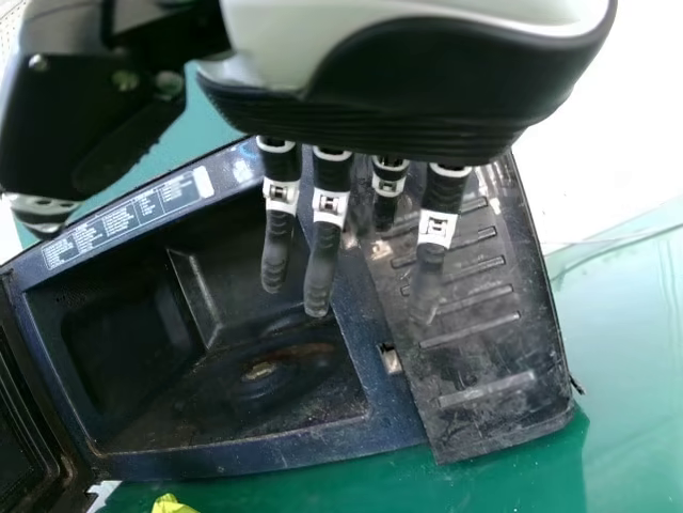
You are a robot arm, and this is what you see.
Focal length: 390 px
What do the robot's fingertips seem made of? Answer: Black rubber or plastic
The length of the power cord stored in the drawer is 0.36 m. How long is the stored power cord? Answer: The stored power cord is 0.36 m long.
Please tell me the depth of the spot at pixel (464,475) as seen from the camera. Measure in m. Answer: About 0.225 metres.
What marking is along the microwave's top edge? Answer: A printed chart with pale text
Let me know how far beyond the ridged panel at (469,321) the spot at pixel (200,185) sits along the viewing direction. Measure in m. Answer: About 0.039 metres.
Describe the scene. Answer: A black and white robotic hand hangs over a dark, worn microwave with its door open. The microwave sits on a glossy green surface, and its empty interior looks dirty and rusty. A bit of something bright yellow shows at the bottom edge.
